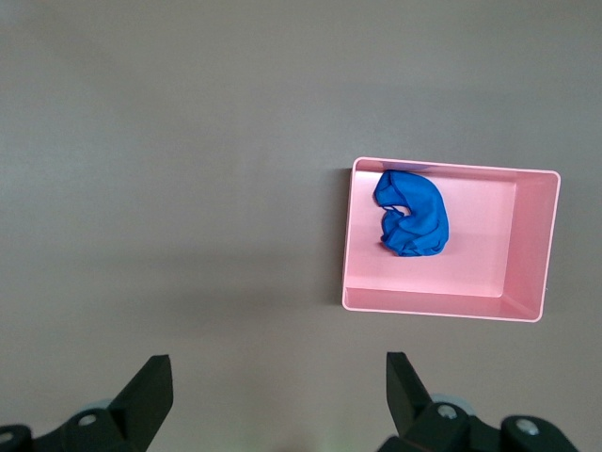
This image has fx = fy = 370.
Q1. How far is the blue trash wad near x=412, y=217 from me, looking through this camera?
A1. About 25 inches.

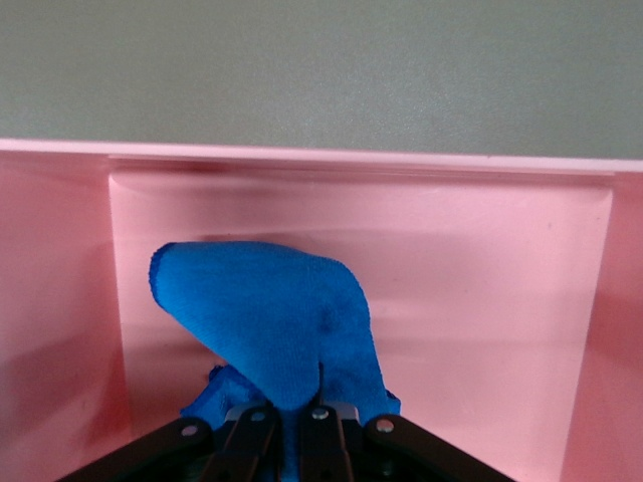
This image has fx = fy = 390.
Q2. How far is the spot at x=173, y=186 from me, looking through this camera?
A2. About 9 inches.

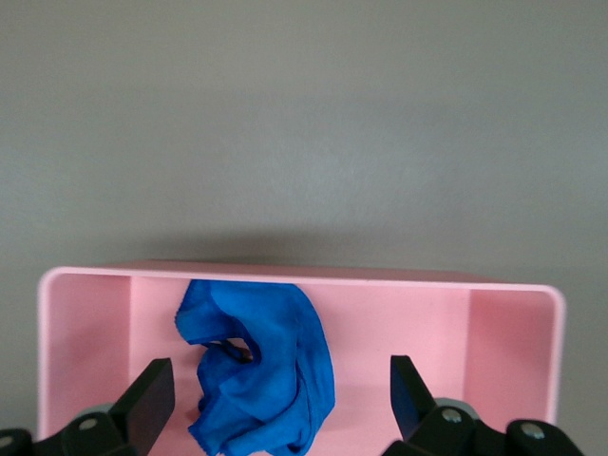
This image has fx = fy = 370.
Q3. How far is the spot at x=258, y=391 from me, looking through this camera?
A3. About 11 inches.

